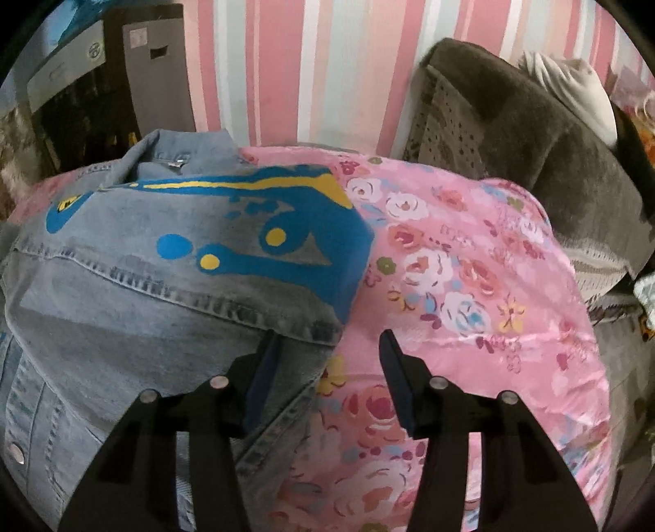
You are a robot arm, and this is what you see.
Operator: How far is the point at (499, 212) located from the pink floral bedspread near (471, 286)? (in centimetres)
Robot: Best guess: 12.7 centimetres.
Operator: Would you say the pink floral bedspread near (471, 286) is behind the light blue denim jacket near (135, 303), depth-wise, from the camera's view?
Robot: Yes.
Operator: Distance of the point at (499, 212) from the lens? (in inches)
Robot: Looks like 8.7 inches.
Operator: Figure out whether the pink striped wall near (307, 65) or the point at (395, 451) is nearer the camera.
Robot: Should be the point at (395, 451).
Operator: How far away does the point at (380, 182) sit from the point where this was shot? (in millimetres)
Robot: Approximately 224 millimetres.
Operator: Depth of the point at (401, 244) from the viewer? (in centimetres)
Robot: Depth: 17.8 centimetres.
